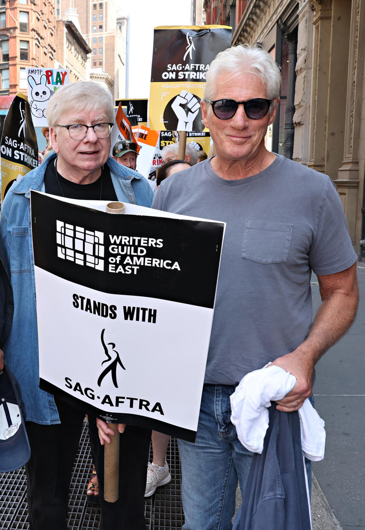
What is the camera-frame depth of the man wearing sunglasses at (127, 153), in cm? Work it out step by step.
Edges: (126, 139), (126, 166)
Actual size parallel to the image plane ≈ 28.3 cm
Apparent size = 166 - 139 = 27 px
Focal length ≈ 490 px
Depth = focal length · actual size / apparent size = 490 · 28.3 / 27 = 513.6 cm
